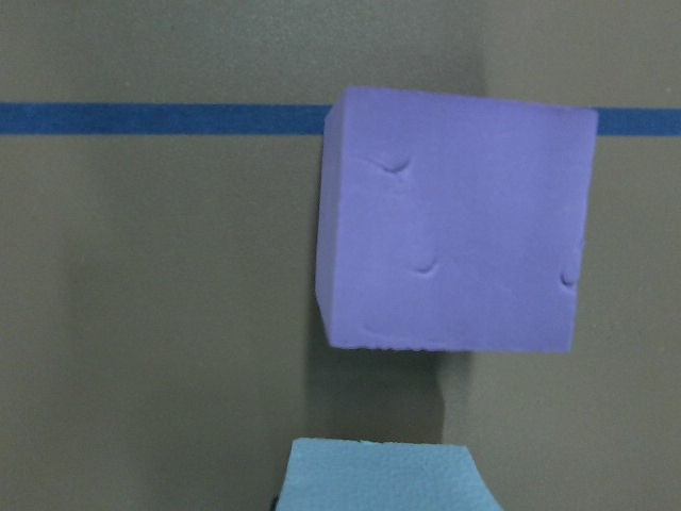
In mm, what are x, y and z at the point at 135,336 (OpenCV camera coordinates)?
(-70, 29, 169)

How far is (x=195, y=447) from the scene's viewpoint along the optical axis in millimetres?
176

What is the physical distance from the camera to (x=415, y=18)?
167 mm

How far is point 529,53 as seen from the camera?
0.173m

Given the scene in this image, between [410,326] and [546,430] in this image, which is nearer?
[410,326]

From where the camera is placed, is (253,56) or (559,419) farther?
(559,419)

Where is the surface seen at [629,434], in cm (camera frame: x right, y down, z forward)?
(11.7, 7.3, 19.8)

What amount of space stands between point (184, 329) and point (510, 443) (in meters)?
0.131

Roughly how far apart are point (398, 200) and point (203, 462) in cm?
12.6

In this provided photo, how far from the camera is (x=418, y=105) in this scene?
0.111 meters

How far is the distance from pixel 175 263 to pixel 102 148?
4.4 centimetres

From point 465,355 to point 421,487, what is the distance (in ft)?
0.202

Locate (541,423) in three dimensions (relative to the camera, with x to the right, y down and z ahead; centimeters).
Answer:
(7.9, 6.7, 19.2)

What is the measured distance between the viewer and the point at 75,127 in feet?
0.519

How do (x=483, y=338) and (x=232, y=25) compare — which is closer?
(x=483, y=338)

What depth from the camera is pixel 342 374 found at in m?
0.180

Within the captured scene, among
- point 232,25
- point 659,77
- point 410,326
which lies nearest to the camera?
point 410,326

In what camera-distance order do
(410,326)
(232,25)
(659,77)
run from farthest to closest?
(659,77), (232,25), (410,326)

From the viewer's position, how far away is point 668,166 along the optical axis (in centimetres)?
18.5

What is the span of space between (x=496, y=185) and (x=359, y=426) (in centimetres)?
10.9

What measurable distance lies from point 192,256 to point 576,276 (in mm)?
118

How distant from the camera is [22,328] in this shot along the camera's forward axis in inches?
6.44

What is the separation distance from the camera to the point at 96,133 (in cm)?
15.9
